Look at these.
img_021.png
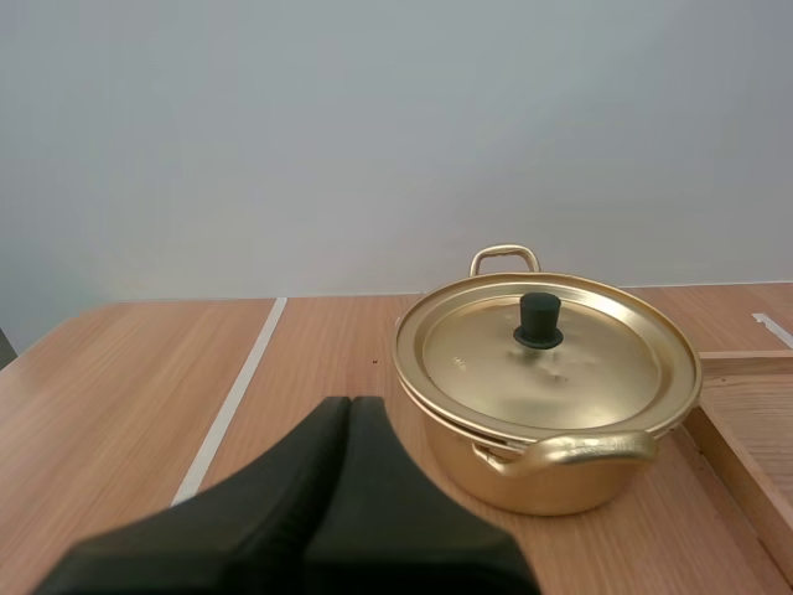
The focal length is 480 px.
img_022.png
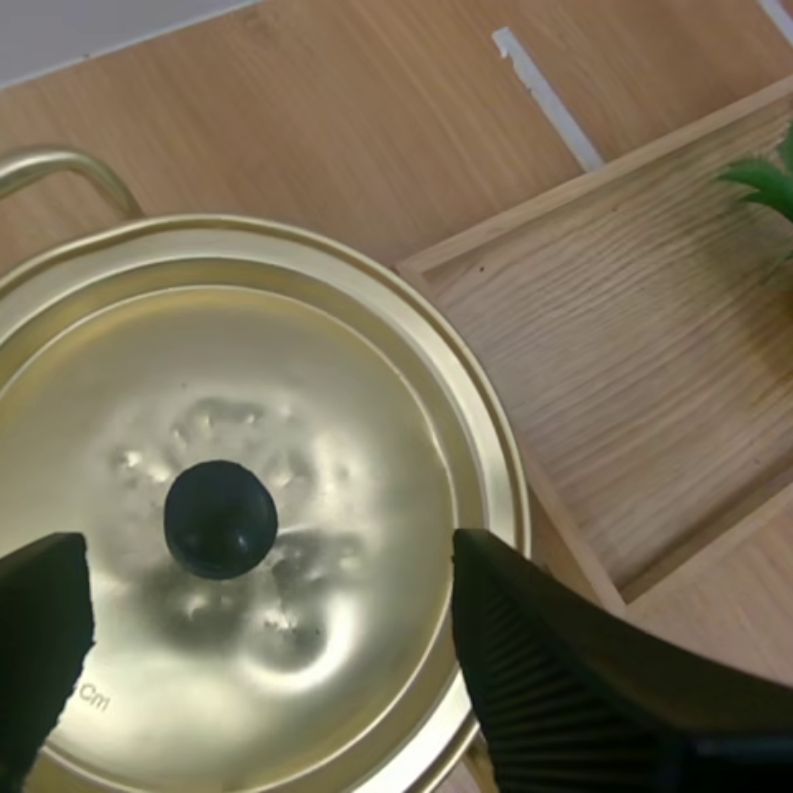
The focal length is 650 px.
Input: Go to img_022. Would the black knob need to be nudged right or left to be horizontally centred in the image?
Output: Right
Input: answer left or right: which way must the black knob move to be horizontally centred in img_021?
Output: Left
